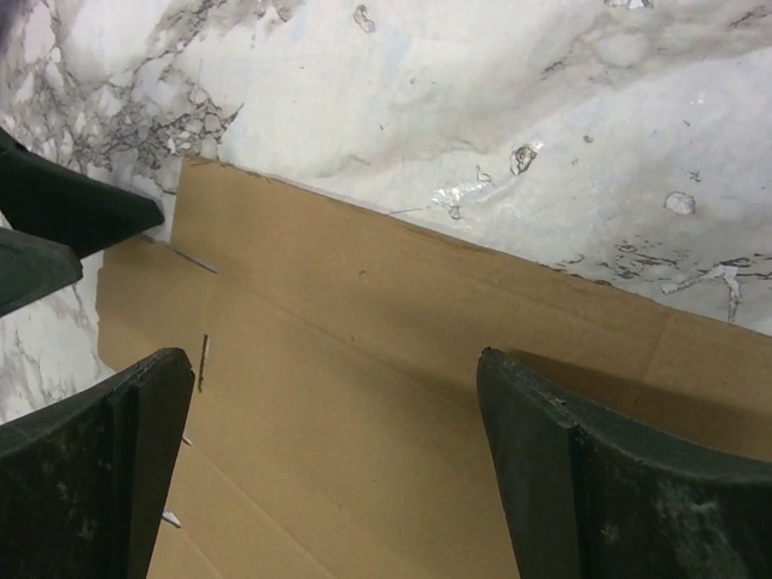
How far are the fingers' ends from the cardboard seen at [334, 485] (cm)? I estimate 7.6 cm.
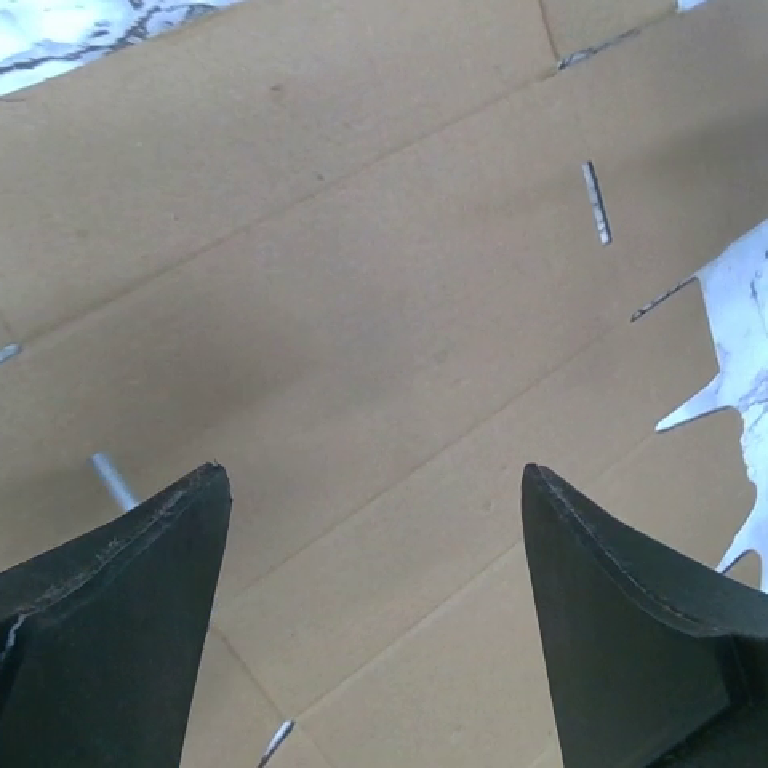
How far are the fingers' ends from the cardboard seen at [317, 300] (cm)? I estimate 6.8 cm.
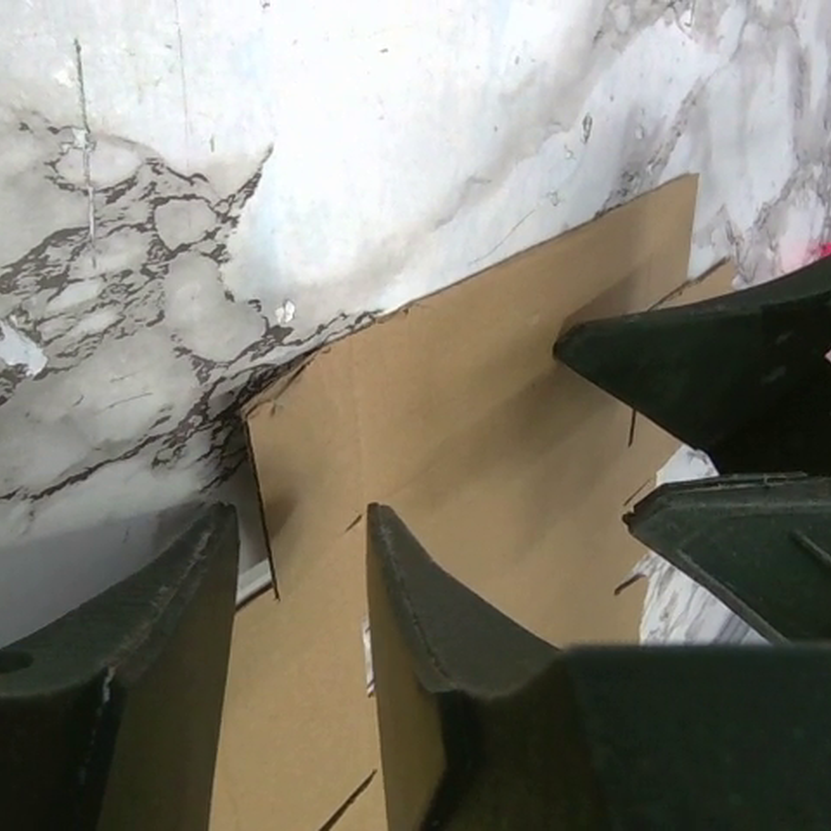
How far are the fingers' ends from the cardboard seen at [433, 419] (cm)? I estimate 6.6 cm.
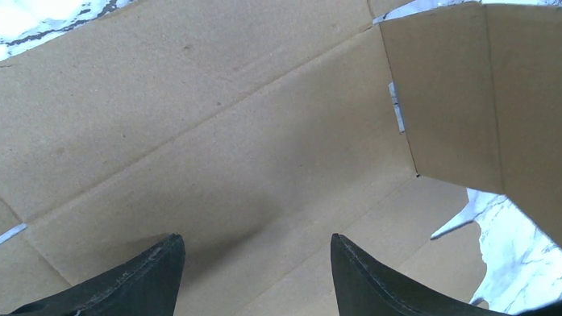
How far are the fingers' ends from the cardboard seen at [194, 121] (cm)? I estimate 5.6 cm.
